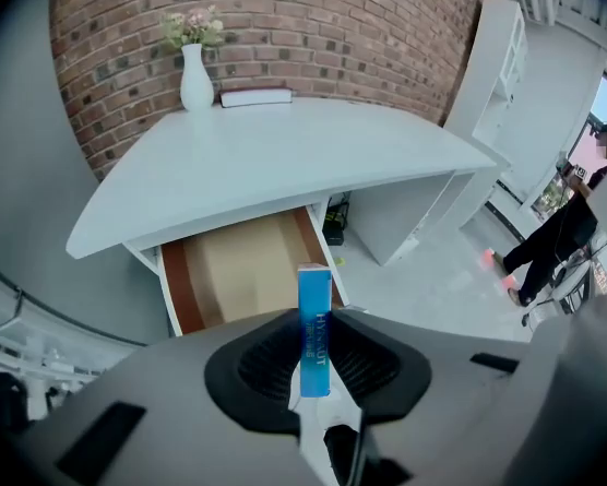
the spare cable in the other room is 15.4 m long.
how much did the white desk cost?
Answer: i can't tell its price from a photo.
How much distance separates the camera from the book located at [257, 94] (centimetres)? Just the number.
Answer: 43.2
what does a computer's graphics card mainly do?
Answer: it mainly handles drawing the images you see on the screen.
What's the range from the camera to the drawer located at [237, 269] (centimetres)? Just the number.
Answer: 40.8
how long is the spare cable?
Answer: it's 15.4 m long.
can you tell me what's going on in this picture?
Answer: a gripper is holding a small blue box in front of an open drawer in a white desk, with a brick wall behind it and a person off to the right.
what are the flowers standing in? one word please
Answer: vase
